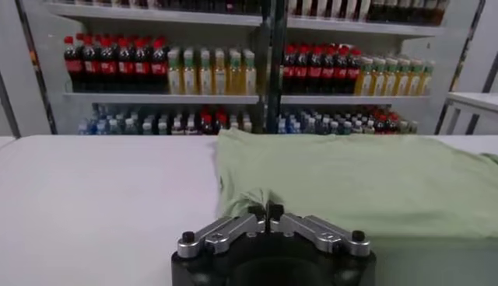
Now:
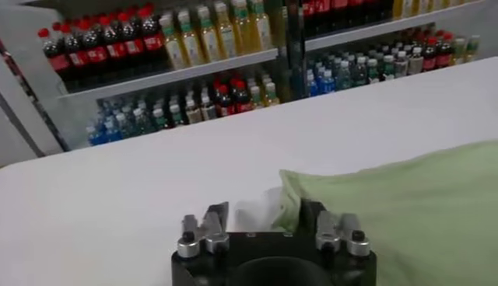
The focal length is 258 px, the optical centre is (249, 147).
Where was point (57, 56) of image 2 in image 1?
[74, 60]
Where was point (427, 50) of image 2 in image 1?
[378, 125]
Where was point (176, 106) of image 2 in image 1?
[164, 124]
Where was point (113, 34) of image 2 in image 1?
[127, 54]
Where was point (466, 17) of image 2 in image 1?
[412, 106]
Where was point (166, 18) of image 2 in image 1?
[174, 52]
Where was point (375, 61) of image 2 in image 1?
[337, 123]
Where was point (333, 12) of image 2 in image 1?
[308, 78]
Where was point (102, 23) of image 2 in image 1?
[119, 43]
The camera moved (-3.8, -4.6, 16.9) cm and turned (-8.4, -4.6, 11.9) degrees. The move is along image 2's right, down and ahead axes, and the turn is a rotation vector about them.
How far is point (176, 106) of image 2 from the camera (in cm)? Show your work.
In image 1: (164, 124)
Lens distortion: small
Without the rotation = (164, 124) rotated by (8.4, 4.6, -11.9) degrees = (178, 102)
Disparity in y = 102 - 106 = -4 px, too small to triangulate
Estimated depth ≈ 111.5 cm
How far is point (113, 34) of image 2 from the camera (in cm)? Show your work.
In image 1: (127, 54)
Lens distortion: small
Without the rotation = (127, 54) rotated by (8.4, 4.6, -11.9) degrees = (125, 40)
Disparity in x = 125 - 113 = 12 px
Pixels from centre = 125 - 249 = -124 px
Depth = (focal length · move right - pixels from centre · move ahead) / disparity = (258 · (-3.8) - (-124) · 16.9) / 12 = (-980.4 - (-2095.6)) / 12 = 1115.2 / 12 = 92.9 cm
